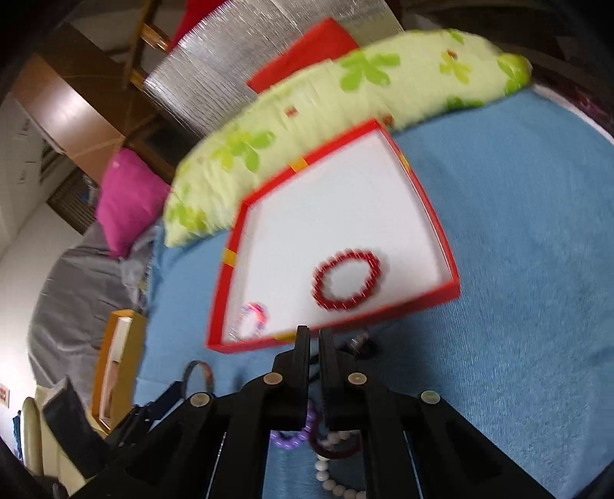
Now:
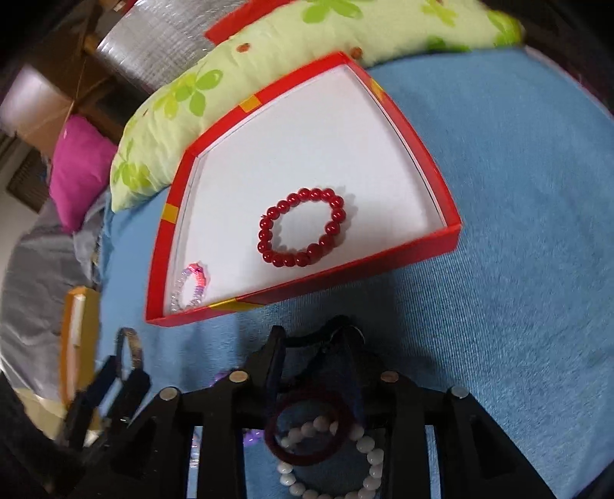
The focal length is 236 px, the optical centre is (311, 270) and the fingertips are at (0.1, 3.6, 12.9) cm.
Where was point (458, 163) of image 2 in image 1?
[468, 223]
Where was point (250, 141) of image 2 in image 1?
[301, 201]
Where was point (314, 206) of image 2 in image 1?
[356, 264]
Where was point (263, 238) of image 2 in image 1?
[317, 288]
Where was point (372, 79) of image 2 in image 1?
[400, 152]
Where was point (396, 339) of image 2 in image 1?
[414, 364]
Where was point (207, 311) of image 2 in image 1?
[265, 342]
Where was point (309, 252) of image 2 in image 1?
[353, 300]
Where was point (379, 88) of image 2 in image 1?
[406, 162]
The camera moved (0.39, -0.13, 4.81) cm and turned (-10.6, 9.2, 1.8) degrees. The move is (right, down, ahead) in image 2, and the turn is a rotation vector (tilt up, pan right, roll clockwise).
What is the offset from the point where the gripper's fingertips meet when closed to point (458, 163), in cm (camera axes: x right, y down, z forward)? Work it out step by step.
In image 1: (468, 223)
Lens distortion: large, but it mostly cancels out here
Corrected for the turn = (468, 223) rotated by (10.6, -9.2, -1.8) degrees = (423, 177)
Disparity in x = 423 − 458 = -35 px
Pixels from centre = 423 − 311 = 112 px
Depth = (focal length × move right − pixels from centre × move ahead) / disparity = (236 × 0.39 − 112 × 4.81) / (-35) = (92.04 − 538.72) / (-35) = -446.68 / (-35) = 12.8 cm
Right of the camera ≈ 10.2 cm
Down from the camera ≈ -7.5 cm
Offset = (right, down, depth) − fingertips = (10.2, -7.5, 12.8) − (0.1, 3.6, 12.9) = (10.1, -11.1, -0.1) cm
If I closed now, would that point be between the fingertips? no
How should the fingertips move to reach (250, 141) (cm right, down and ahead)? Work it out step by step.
In image 1: (301, 201)
Lens distortion: too large to triangulate
Depth by eye ≈ 23.6 cm
Right of the camera ≈ -7.0 cm
Down from the camera ≈ -14.8 cm
Offset = (right, down, depth) − fingertips = (-7.0, -14.8, 23.6) − (0.1, 3.6, 12.9) = (-7.1, -18.4, 10.7) cm
If I closed now, would that point be between the fingertips? no
